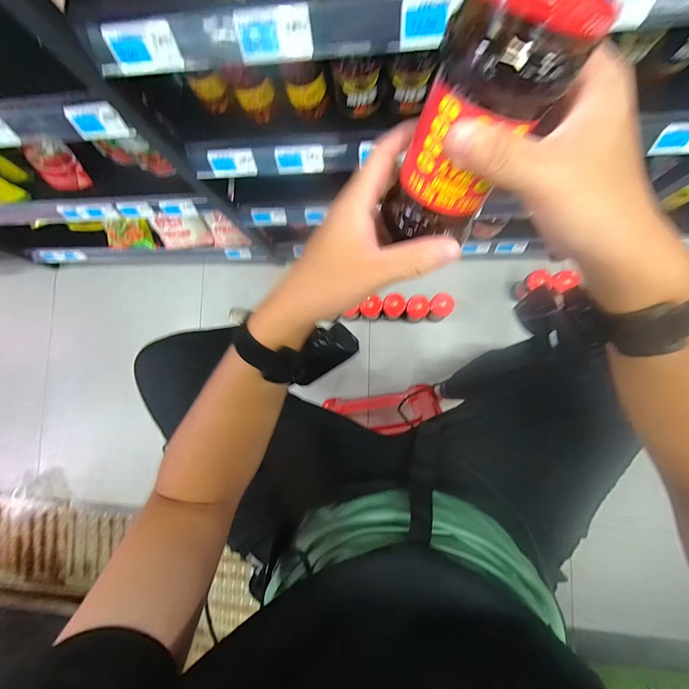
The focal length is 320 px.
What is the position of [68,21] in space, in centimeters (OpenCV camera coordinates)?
(-30.6, -35.9, 35.0)

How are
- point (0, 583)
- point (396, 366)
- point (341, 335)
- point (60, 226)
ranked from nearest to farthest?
point (341, 335)
point (396, 366)
point (60, 226)
point (0, 583)

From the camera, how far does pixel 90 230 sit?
104.4cm

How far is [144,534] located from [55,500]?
132.9 centimetres

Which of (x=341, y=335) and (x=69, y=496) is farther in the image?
(x=69, y=496)

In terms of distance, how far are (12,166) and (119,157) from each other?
231 millimetres

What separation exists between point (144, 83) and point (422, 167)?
0.509m

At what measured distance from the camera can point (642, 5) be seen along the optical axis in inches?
11.84

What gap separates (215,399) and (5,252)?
1617 millimetres

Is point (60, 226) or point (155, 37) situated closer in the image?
point (155, 37)

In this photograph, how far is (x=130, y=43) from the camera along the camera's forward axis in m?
0.360

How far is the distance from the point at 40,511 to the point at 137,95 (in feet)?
4.841

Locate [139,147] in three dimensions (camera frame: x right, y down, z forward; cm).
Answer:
(-41.8, -40.1, 64.3)

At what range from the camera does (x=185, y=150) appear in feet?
1.810

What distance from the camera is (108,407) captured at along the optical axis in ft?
3.972

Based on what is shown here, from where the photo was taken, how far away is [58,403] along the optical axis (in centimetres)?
122.8

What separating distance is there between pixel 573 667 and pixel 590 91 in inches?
14.37

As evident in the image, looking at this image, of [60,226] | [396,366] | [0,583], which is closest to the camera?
[396,366]

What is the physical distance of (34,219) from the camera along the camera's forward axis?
3.521 feet

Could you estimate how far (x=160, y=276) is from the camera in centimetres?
117.6

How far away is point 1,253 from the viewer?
1240mm

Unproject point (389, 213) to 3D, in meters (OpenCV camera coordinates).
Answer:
(0.031, -0.091, 0.219)

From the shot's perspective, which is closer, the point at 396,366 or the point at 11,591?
the point at 396,366
